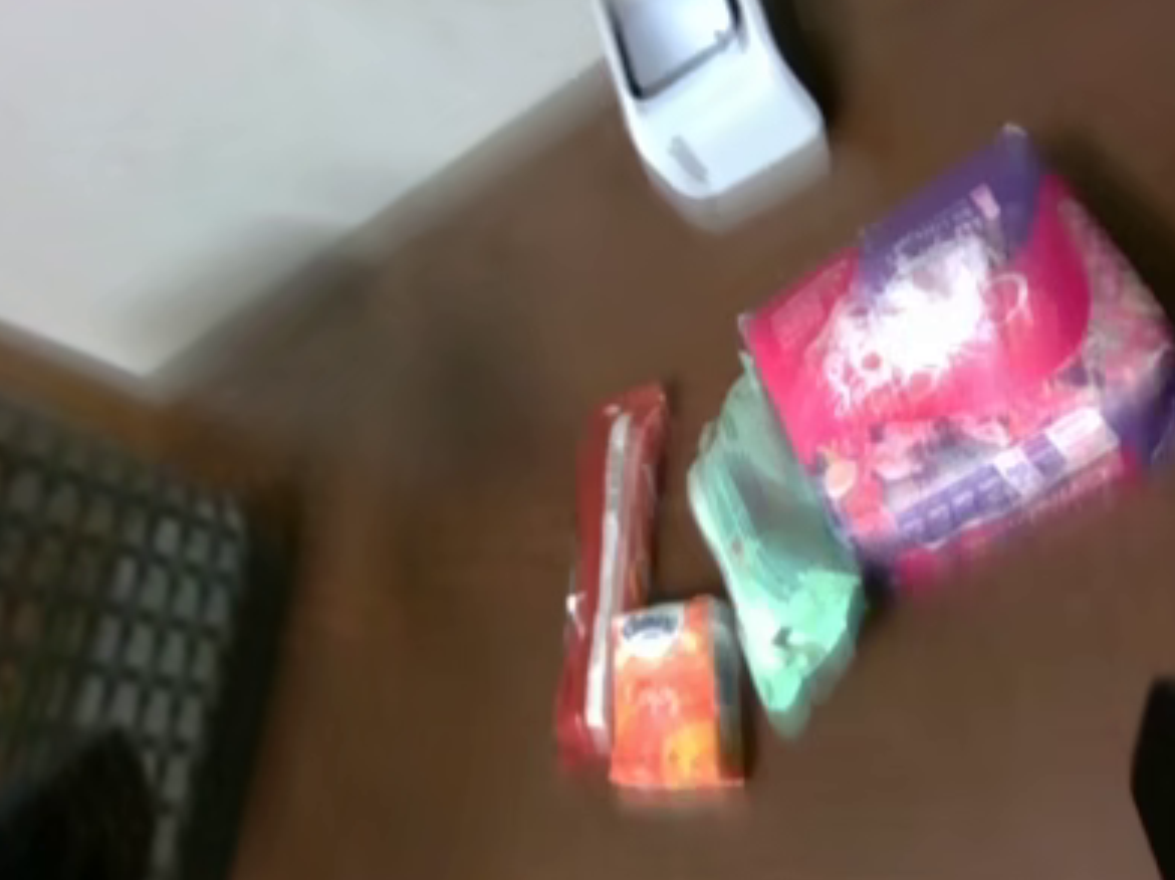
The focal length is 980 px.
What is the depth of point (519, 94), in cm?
67.0
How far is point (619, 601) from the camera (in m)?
0.447
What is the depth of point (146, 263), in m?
0.863
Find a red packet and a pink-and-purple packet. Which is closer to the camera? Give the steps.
Red packet: pixel (619, 447), depth ≈ 47.6 cm
Pink-and-purple packet: pixel (980, 378), depth ≈ 31.8 cm
Compare the depths: 31.8 < 47.6
Closer to the camera: pink-and-purple packet
